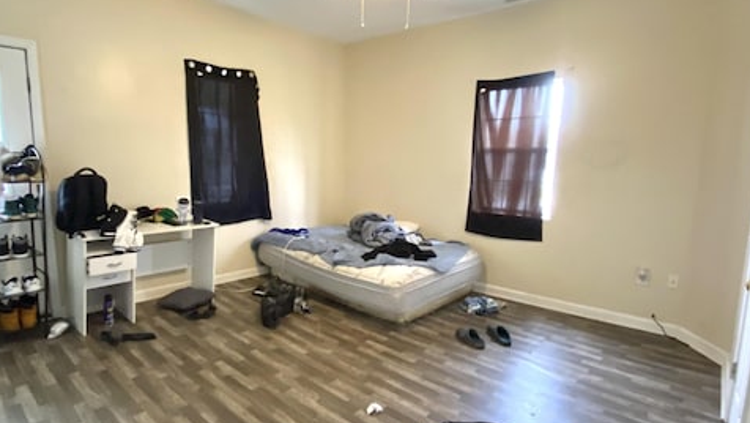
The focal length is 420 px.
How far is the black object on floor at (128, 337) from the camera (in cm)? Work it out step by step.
Edge pixels: (100, 337), (156, 337)
Physical span ≈ 39.9 cm
Apparent span = 156 - 100 = 56 px
Distance = focal length * physical span / apparent span = 420 * 39.9 / 56 = 299.2 cm
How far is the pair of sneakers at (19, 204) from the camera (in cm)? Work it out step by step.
Edge pixels: (3, 209), (39, 202)
Physical span ≈ 25.1 cm
Apparent span = sqrt((39 - 3)^2 + (209 - 202)^2) = 37 px
Distance = focal length * physical span / apparent span = 420 * 25.1 / 37 = 284.9 cm
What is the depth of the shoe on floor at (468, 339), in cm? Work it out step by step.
Edge pixels: (455, 331), (485, 346)
Physical span ≈ 25.1 cm
Apparent span = sqrt((485 - 455)^2 + (346 - 331)^2) = 34 px
Distance = focal length * physical span / apparent span = 420 * 25.1 / 34 = 310.1 cm
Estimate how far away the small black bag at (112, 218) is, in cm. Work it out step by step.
Edge pixels: (120, 205), (101, 235)
Physical span ≈ 26.2 cm
Apparent span = sqrt((120 - 101)^2 + (235 - 205)^2) = 36 px
Distance = focal length * physical span / apparent span = 420 * 26.2 / 36 = 305.7 cm
